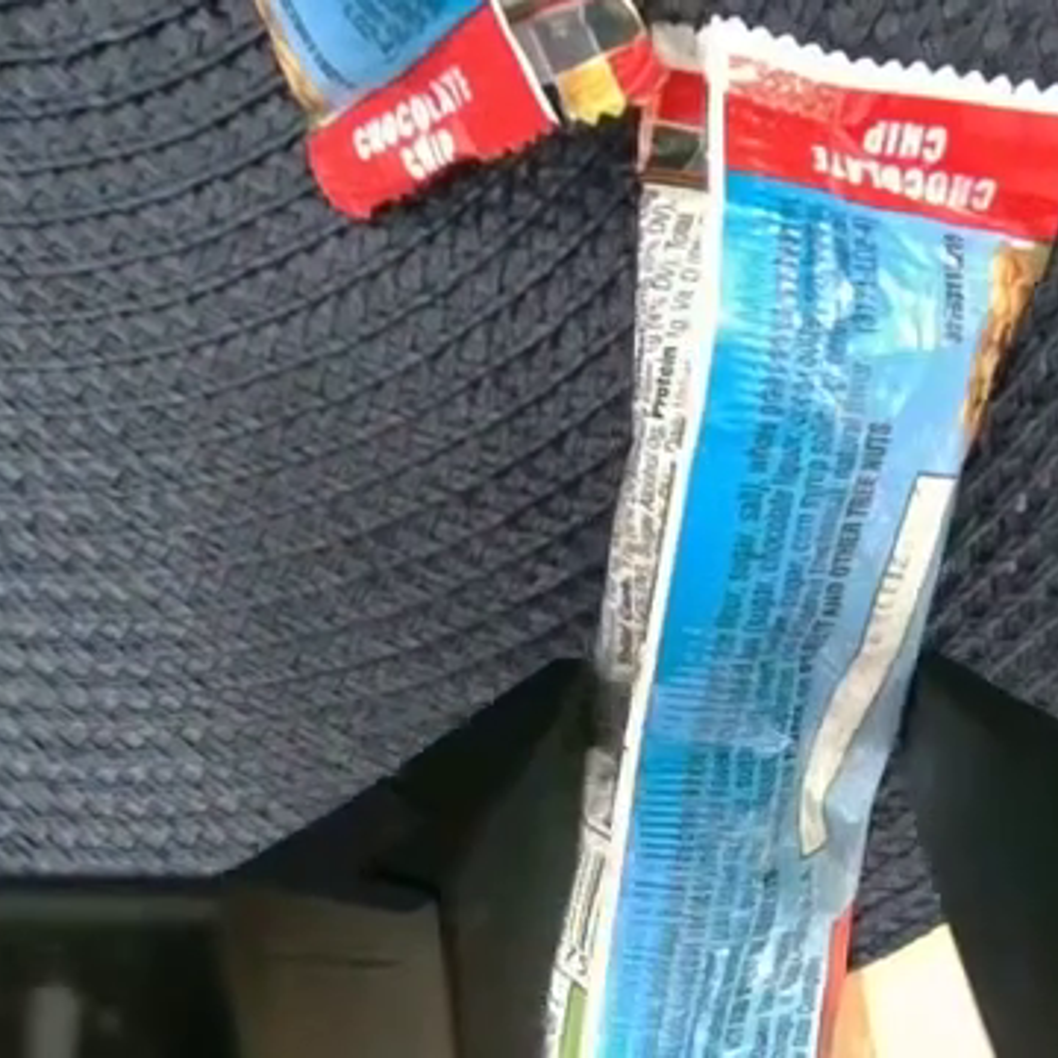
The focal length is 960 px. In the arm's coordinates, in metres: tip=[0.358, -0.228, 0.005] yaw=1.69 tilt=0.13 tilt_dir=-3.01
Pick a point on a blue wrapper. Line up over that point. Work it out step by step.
Blue wrapper: pixel (792, 559)
Spot straight below the gripper: (754, 705)
Gap right in the image: about 0.002 m
Gap up in the image: about 0.021 m
Image right, in the arm's axes = (cos(yaw), sin(yaw)) = (cos(1.69), sin(1.69)) = (-0.119, 0.993)
Image up, in the arm's axes = (-sin(yaw), cos(yaw)) = (-0.993, -0.119)
Move = gap right * image right + gap up * image up = 0.002 * (-0.119, 0.993) + 0.021 * (-0.993, -0.119) = (-0.021, -0.001) m
Target = tip + move = (0.358, -0.228) + (-0.021, -0.001) = (0.337, -0.229) m
Length of the move = sqrt((-0.021)^2 + (-0.001)^2) = 0.021 m
Lined up to begin with (within 0.02 m)? 0.021 >= 0.02, so no
